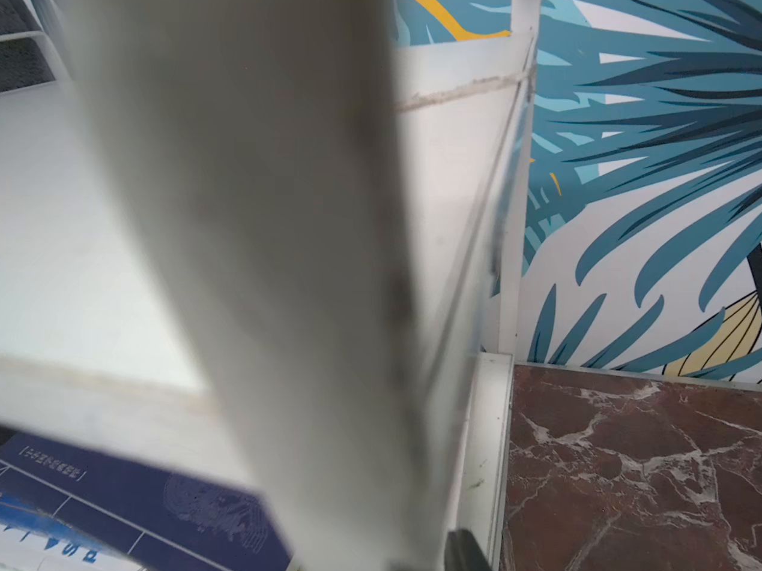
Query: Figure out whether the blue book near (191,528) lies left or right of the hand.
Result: left
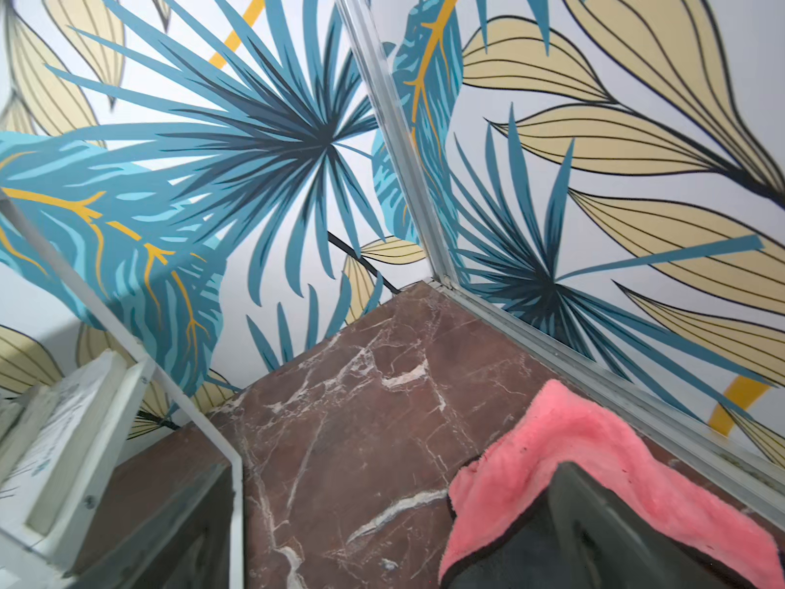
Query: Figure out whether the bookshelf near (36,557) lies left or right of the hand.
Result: left
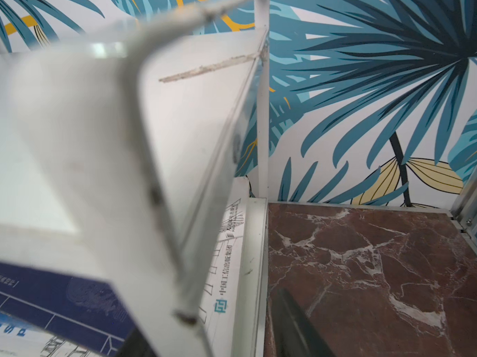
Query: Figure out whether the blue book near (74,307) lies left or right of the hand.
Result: left
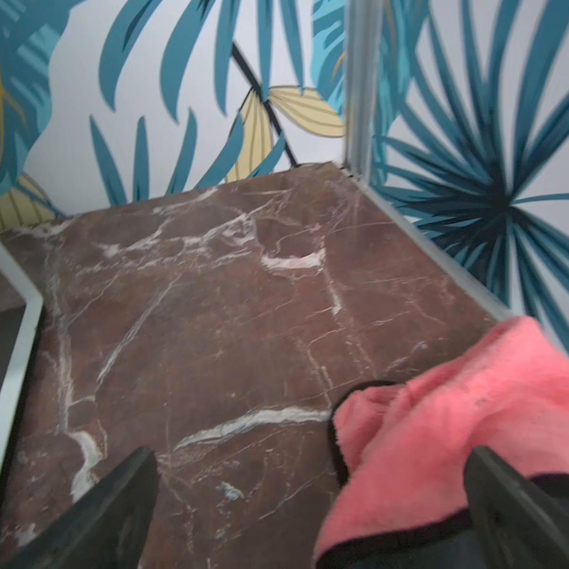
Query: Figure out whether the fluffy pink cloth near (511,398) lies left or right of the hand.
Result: right
